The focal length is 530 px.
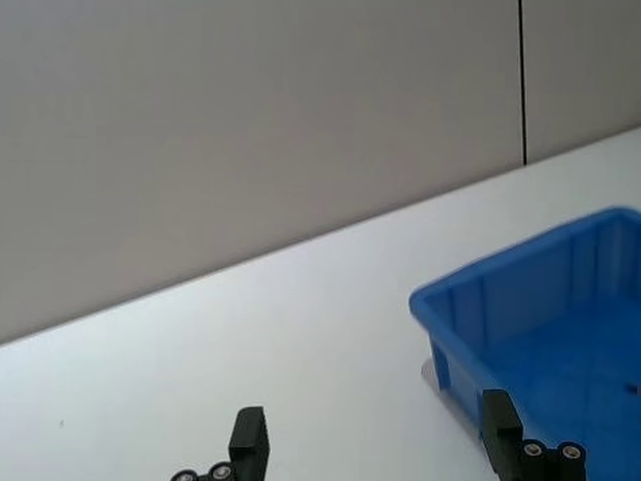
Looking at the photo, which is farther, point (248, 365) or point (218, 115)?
point (218, 115)

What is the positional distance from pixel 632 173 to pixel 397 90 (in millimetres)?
261

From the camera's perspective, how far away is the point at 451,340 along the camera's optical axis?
0.945ft

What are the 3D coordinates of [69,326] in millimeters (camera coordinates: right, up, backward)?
(-233, -80, -507)

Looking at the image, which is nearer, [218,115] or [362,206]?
[218,115]

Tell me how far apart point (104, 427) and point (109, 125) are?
24.6 centimetres

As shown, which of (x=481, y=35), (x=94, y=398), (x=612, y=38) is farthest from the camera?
(x=612, y=38)

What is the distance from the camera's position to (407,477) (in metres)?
0.308

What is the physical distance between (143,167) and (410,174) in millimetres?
268

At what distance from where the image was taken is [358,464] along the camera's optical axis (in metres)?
0.323

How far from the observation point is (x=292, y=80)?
0.492 metres

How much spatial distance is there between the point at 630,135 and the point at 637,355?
14.58 inches

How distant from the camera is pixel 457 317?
1.115ft

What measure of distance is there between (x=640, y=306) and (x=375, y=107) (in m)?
0.297

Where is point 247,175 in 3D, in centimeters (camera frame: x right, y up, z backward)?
(-7.1, 6.3, -52.0)

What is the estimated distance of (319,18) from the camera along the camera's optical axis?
47.3 cm

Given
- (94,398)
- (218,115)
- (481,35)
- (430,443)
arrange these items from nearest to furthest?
(430,443) → (94,398) → (218,115) → (481,35)

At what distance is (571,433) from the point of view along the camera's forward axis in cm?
29.6

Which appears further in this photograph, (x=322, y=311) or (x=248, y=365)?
(x=322, y=311)

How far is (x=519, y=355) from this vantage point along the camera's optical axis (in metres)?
0.354

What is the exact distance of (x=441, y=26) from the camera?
0.505 m

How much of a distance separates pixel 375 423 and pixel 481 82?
1.221ft

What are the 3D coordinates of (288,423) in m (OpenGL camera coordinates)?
(-0.021, -0.123, -0.360)
